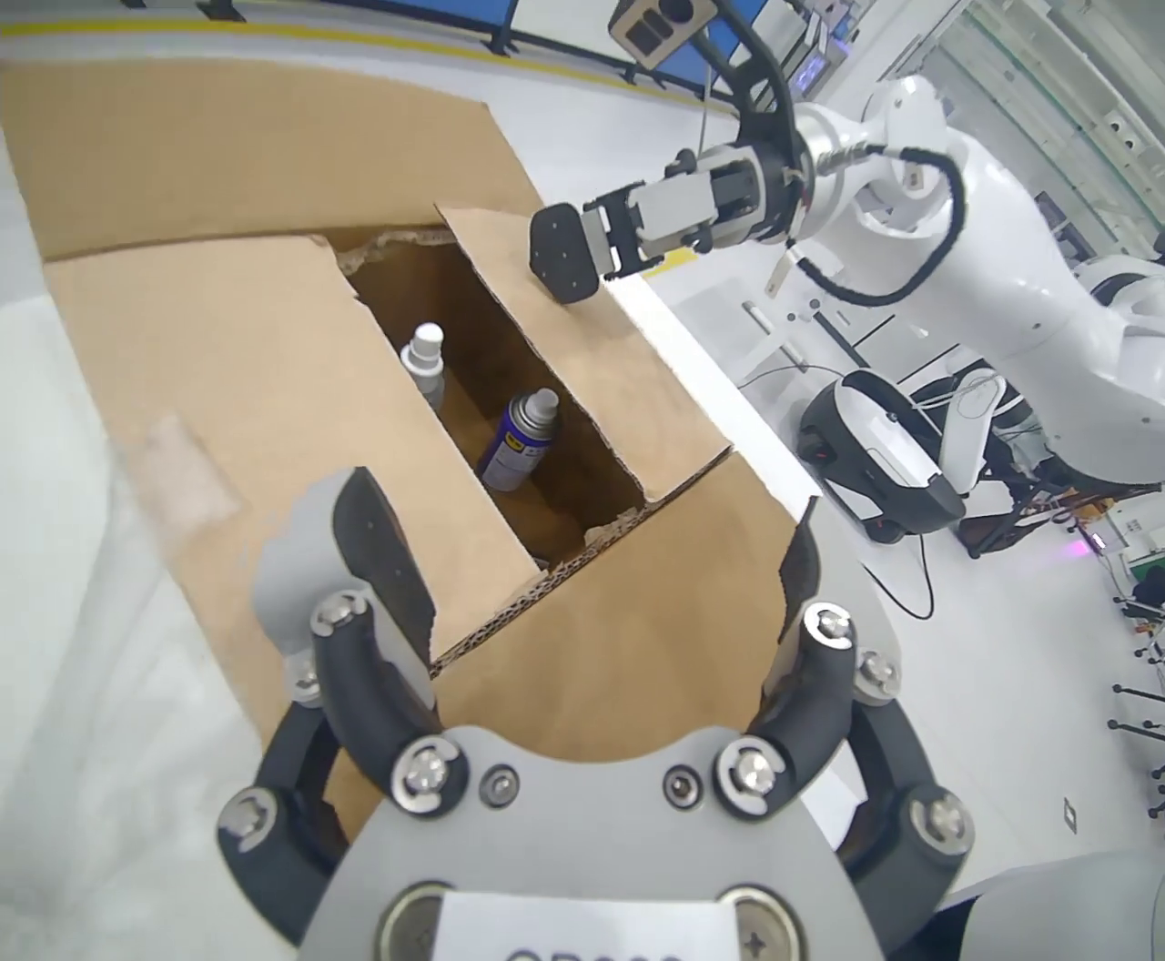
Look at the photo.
- Is the small bottle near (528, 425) narrow enough for fingers limited to a 7 centimeters opening? (Y/N)
- Y
- So to get the white label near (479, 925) to the small bottle, are we moving it closer to the camera or farther from the camera?
- farther
- Where is the box near (248, 235) vertically in the frame compared to the small bottle, up or down?
- up
